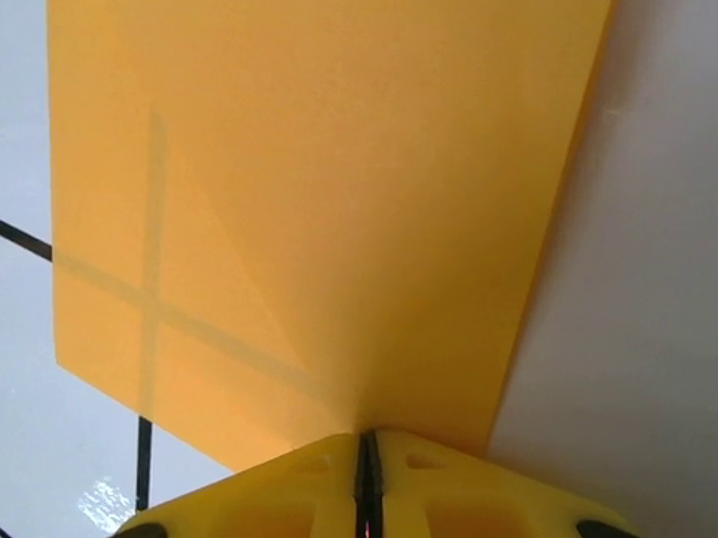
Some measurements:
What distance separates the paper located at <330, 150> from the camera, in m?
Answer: Around 0.083 meters.
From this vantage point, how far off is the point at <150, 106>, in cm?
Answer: Around 9.7 centimeters.
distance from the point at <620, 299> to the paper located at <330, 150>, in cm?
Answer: Around 4.3 centimeters.
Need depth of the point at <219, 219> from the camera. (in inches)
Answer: Around 3.8 inches.
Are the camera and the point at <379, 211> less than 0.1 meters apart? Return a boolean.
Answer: True
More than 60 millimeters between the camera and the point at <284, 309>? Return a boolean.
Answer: True
